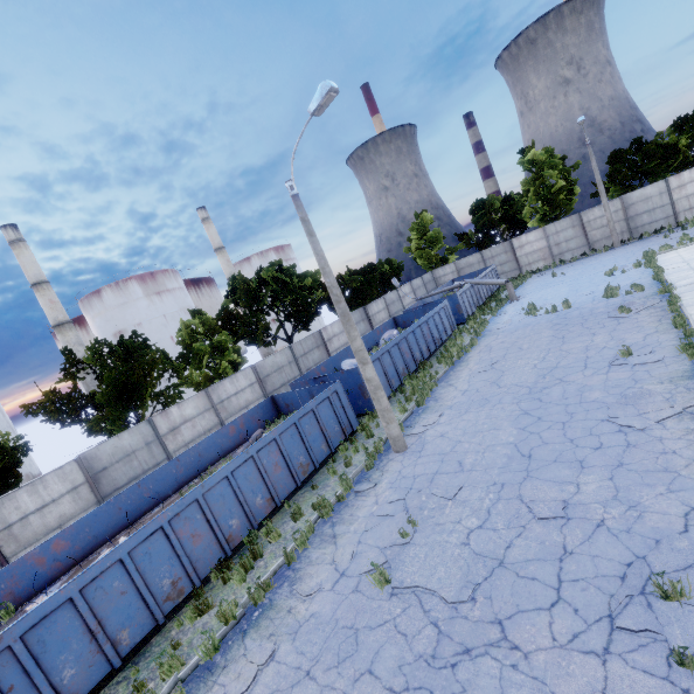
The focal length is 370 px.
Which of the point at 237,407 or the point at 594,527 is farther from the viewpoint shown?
the point at 237,407

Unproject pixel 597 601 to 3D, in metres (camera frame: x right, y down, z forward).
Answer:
(3.61, 3.66, 5.33)

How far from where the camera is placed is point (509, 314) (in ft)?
78.3

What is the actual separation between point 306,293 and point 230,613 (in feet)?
73.7

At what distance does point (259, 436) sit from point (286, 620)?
8.54m

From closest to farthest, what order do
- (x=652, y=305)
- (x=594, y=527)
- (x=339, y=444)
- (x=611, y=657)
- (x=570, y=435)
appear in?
(x=611, y=657), (x=594, y=527), (x=570, y=435), (x=339, y=444), (x=652, y=305)

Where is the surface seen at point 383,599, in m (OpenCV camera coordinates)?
(0.68, 4.68, 6.82)

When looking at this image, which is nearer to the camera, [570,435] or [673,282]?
[570,435]

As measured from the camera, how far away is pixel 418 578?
22.5 ft

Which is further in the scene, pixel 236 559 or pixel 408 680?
pixel 236 559

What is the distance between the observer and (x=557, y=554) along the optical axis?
20.7 ft

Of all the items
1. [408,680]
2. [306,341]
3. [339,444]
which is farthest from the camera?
[306,341]

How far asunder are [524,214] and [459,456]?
34422 millimetres

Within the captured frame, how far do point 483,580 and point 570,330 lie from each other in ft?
44.7

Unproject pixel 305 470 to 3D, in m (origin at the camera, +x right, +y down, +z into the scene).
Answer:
(-1.40, 4.18, 12.54)

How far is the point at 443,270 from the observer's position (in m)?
40.7

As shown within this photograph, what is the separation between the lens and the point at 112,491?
1416 centimetres

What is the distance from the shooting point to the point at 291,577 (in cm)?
840

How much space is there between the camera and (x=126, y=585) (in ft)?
26.3

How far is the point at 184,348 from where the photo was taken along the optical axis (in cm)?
2384

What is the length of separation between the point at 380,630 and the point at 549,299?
883 inches

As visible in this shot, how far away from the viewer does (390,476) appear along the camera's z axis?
1090 centimetres

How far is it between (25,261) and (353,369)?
4303 cm
